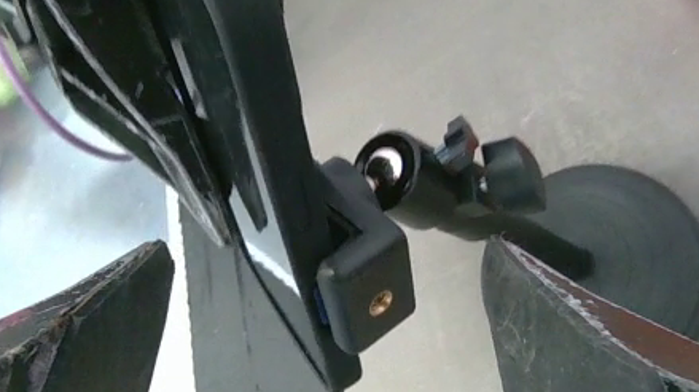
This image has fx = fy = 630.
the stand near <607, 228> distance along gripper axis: 9.9 centimeters
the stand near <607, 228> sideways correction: 13.7 centimeters to the right
